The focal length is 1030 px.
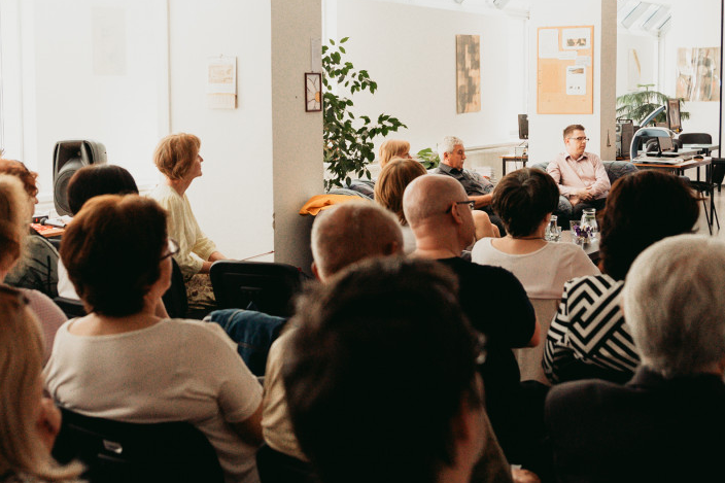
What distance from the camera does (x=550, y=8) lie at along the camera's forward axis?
10875mm

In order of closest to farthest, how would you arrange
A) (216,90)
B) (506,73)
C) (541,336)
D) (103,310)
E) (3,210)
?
1. (103,310)
2. (3,210)
3. (541,336)
4. (216,90)
5. (506,73)

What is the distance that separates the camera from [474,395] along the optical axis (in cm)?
107

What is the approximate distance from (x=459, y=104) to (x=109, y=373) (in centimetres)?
1138

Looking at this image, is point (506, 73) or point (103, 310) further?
point (506, 73)

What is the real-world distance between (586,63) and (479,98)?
10.8ft

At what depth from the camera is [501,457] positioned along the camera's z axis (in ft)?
6.35

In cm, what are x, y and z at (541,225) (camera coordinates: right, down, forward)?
(59, -6, 338)

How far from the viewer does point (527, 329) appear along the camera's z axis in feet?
9.30

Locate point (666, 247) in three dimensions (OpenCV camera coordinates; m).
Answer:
(0.55, 0.01, 1.88)

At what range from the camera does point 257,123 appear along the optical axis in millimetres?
6226

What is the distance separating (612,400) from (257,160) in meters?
4.72

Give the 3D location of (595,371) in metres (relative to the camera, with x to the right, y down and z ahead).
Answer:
(0.57, 0.31, 2.53)

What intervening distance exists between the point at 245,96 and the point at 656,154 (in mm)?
7460

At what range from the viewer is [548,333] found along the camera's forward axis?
8.71 ft

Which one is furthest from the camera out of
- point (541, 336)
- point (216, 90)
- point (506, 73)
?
point (506, 73)

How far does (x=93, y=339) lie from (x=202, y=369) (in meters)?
0.24

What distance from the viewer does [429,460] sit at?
1017 millimetres

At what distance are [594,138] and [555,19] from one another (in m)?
1.33

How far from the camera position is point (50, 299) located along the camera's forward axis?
3.43 metres

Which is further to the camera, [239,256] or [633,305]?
[239,256]

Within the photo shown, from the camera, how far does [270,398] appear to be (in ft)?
7.51
